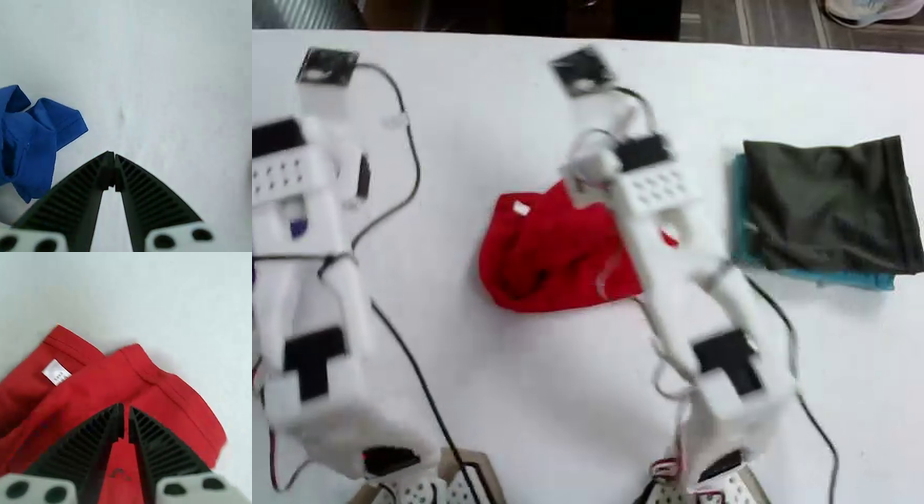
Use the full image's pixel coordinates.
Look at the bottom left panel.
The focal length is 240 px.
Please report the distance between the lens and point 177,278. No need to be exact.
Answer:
about 22 centimetres
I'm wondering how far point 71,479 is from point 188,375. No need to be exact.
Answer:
about 15 centimetres
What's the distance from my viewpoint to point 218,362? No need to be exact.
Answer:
about 21 centimetres
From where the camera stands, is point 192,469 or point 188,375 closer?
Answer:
point 192,469
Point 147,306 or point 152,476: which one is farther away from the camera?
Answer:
point 147,306
